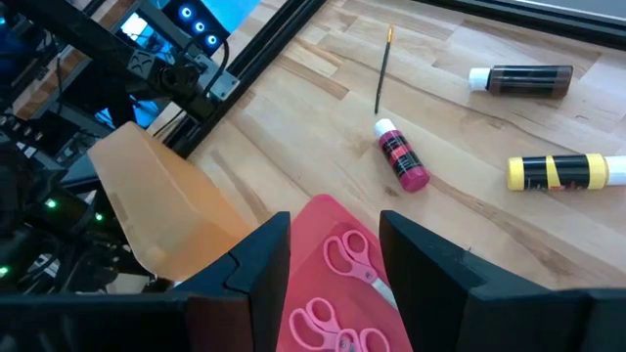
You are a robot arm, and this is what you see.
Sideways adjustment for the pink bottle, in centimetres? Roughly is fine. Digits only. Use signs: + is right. 10
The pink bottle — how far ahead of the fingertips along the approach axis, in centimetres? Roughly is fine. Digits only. 24
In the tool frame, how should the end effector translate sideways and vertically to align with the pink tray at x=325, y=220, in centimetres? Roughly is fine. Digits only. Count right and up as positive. 1, -14
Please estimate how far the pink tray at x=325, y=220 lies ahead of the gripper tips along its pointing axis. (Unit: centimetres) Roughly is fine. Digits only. 26
